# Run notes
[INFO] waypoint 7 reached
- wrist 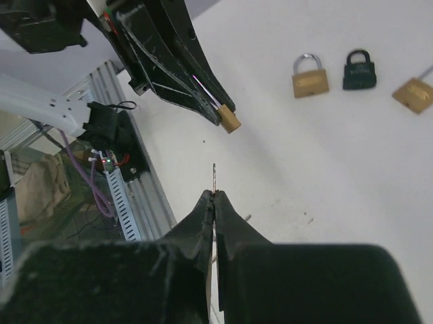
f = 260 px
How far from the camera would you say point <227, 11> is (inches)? 27.3
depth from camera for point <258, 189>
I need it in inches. 20.3
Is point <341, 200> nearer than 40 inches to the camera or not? Yes.
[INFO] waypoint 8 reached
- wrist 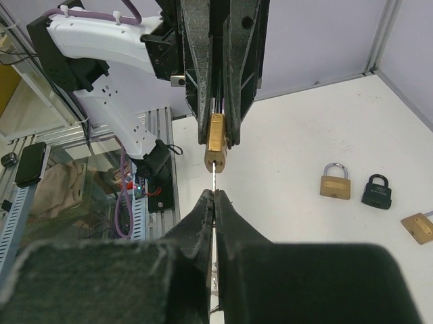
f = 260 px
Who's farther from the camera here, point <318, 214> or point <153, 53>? point <318, 214>
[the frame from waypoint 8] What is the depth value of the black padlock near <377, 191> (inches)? 23.3
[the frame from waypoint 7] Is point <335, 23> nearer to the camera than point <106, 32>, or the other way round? point <106, 32>
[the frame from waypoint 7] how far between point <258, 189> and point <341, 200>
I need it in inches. 5.9
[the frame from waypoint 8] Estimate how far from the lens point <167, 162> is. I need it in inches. 30.4
